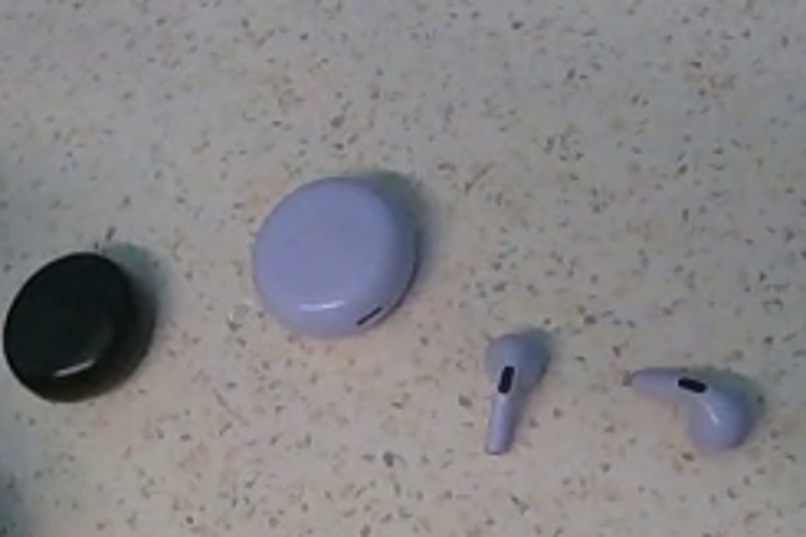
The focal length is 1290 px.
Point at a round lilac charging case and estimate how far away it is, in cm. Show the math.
Location: (335, 250)
Edge pixels: (253, 257), (417, 257)
Apparent span = 417 - 253 = 164 px
True span ≈ 4.9 cm
Distance = focal length · true span / apparent span = 1290 · 4.9 / 164 = 38.5 cm
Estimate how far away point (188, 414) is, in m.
0.39
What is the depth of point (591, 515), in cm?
33.2
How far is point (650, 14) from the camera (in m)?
0.38
